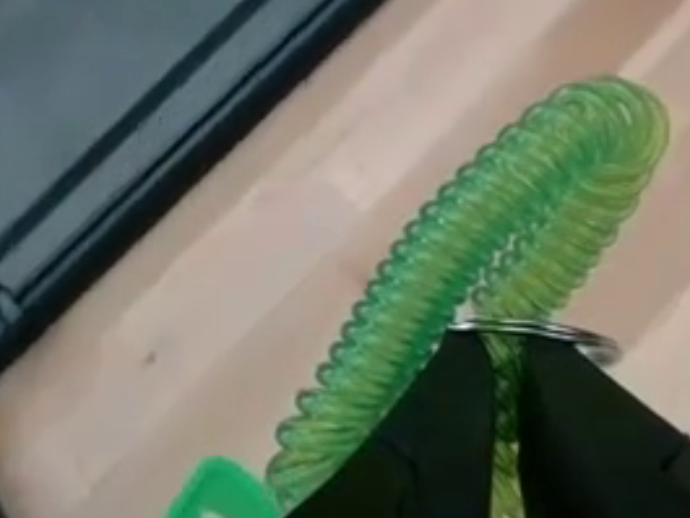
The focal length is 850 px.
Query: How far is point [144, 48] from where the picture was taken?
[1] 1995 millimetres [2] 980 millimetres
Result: 1
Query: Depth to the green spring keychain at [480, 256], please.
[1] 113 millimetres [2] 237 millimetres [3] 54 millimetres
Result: 1
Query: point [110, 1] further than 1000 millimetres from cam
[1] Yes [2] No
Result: 1
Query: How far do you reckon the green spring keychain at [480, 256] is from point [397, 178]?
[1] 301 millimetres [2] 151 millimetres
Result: 1
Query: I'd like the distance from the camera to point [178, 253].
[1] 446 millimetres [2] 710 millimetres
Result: 1
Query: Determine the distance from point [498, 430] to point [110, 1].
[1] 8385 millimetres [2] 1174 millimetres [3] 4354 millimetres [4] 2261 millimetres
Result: 4
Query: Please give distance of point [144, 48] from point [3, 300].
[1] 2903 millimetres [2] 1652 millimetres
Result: 2
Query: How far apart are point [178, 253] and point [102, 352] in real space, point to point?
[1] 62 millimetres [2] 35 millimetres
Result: 1
